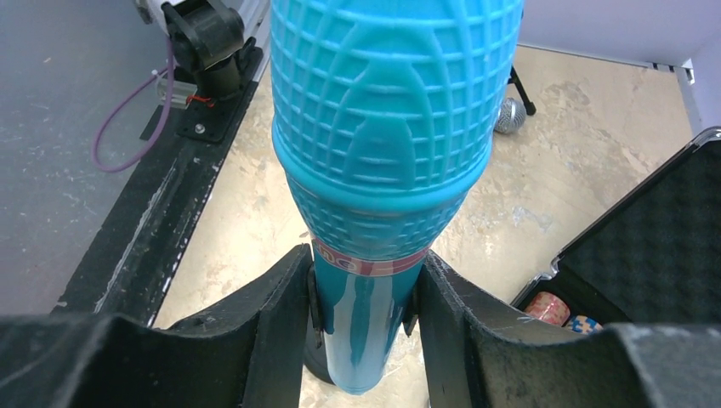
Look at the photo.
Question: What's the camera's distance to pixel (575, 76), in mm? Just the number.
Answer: 633

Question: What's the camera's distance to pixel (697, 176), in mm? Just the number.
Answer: 313

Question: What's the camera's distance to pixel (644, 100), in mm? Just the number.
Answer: 616

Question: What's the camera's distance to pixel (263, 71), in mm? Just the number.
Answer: 606

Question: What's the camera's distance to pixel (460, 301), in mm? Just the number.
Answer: 92

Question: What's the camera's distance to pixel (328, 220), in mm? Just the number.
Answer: 85

